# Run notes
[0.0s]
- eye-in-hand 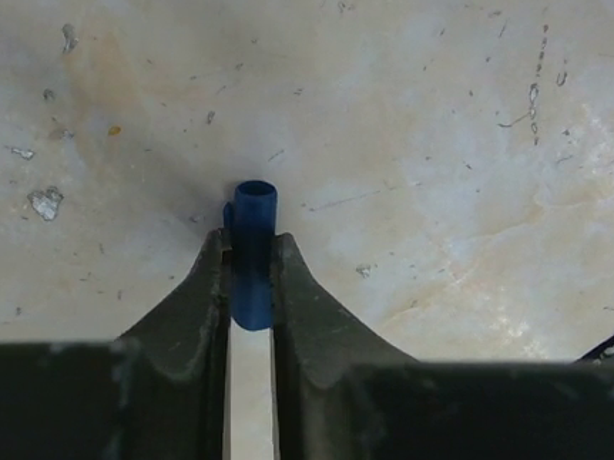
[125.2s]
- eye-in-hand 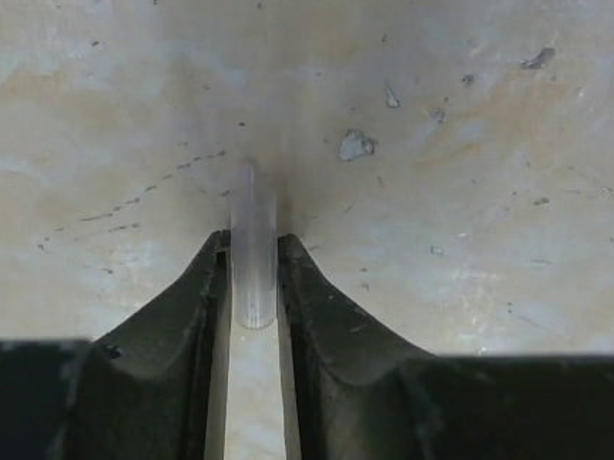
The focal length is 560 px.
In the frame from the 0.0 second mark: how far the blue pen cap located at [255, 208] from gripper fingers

1.4 cm

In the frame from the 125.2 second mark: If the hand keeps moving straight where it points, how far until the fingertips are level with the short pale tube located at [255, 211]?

0.6 cm

